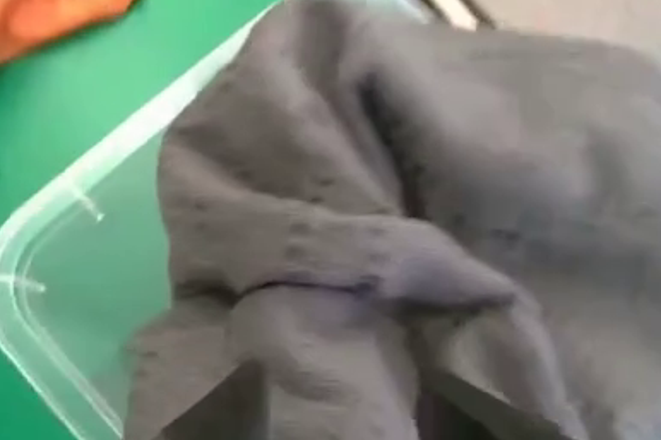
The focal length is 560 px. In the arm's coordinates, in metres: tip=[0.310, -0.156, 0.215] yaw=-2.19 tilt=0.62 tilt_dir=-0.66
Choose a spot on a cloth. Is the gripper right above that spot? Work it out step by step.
Cloth: at (439, 184)
Spot straight below the gripper: (318, 404)
Error right in the picture ≈ 0.043 m
Error up in the picture ≈ 0.075 m
Picture right, in the arm's axes = (cos(yaw), sin(yaw)) = (cos(-2.19), sin(-2.19)) = (-0.580, -0.814)
Picture up, in the arm's axes = (-sin(yaw), cos(yaw)) = (0.814, -0.580)
Move = error right × picture right + error up × picture up = 0.043 × (-0.580, -0.814) + 0.075 × (0.814, -0.580) = (0.036, -0.079) m
New position = tip + move = (0.310, -0.156) + (0.036, -0.079) = (0.346, -0.235) m
Distance to move = √(0.036² + (-0.079)²) = 0.087 m
Lined up (within 0.02 m)? 0.087 ≥ 0.02, so no
